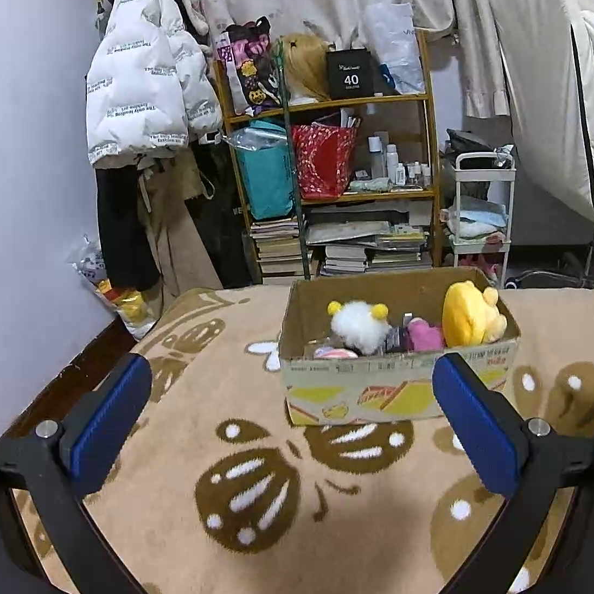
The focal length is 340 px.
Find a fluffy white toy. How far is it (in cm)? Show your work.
Location: (362, 325)
Opposite edges: (331, 329), (390, 327)
Span in pixels = sqrt((390 - 331)^2 + (329 - 327)^2) = 59 px
Physical span ≈ 6.0 cm
Distance = focal length * physical span / span in pixels = 340 * 6.0 / 59 = 34.6 cm
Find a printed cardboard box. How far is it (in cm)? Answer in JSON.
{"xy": [377, 388], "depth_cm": 30.1}
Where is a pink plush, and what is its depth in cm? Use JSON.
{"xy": [425, 337], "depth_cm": 36.0}
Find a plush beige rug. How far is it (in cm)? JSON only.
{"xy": [226, 506], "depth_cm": 25.9}
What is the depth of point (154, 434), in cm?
34.2
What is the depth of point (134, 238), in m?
1.05
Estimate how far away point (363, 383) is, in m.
0.30
